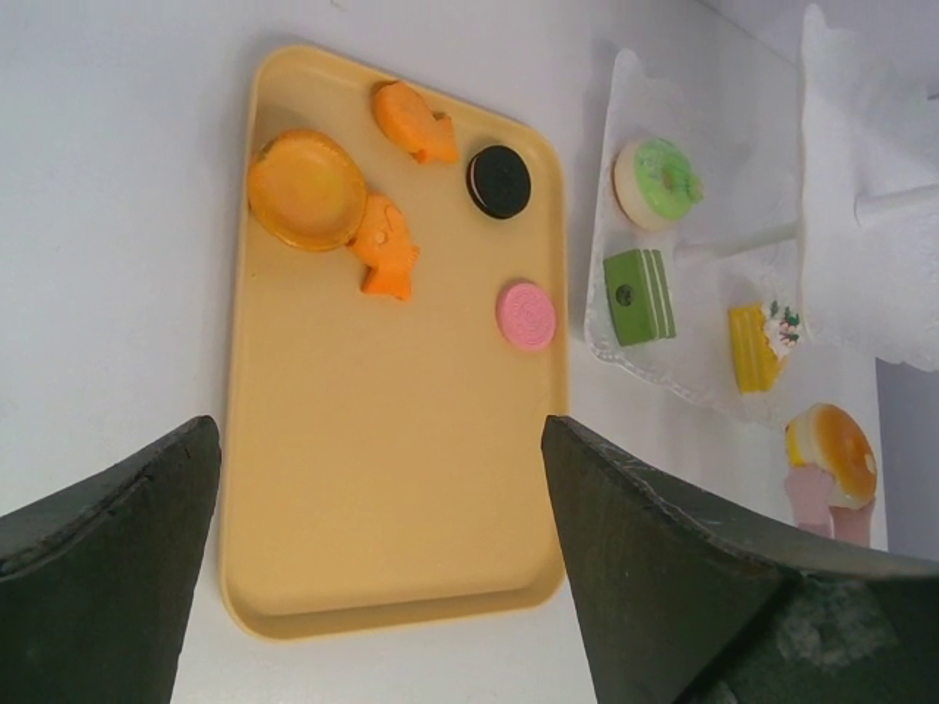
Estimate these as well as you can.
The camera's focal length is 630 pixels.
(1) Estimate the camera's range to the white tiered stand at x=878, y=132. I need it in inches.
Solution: 15.9 in.
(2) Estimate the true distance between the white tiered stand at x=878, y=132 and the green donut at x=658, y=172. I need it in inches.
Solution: Roughly 5.2 in.
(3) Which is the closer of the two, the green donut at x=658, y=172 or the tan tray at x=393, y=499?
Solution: That's the tan tray.
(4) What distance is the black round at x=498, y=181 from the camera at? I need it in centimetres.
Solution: Close to 40.4 cm.
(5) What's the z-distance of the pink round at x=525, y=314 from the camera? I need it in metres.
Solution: Approximately 0.408 m.
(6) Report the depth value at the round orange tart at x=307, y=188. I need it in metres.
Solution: Somewhere near 0.321 m.
